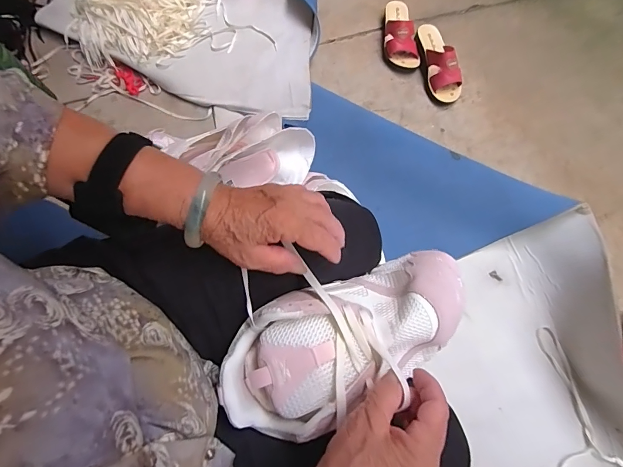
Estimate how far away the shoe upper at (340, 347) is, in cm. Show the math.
Edges: (231, 343), (448, 343)
Actual size parallel to the image plane ≈ 20.6 cm
Size in the image = 448 - 231 = 217 px
Focal length ≈ 370 px
Depth = focal length · actual size / size in the image = 370 · 20.6 / 217 = 35.1 cm
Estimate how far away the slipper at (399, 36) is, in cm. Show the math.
Edges: (391, 1), (404, 70)
Actual size parallel to the image plane ≈ 19.4 cm
Size in the image = √((404 - 391)² + (70 - 1)²) = 70 px
Depth = focal length · actual size / size in the image = 370 · 19.4 / 70 = 102.5 cm
